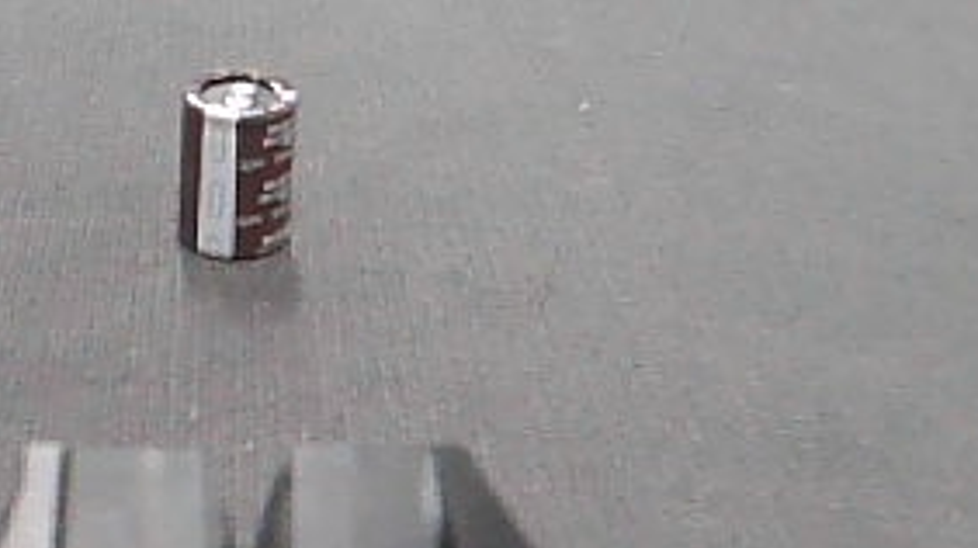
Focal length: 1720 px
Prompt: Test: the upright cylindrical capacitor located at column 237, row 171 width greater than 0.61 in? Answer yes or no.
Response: yes

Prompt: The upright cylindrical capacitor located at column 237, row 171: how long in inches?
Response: 1.9 in

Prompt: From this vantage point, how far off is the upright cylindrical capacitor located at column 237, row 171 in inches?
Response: 16.8 in

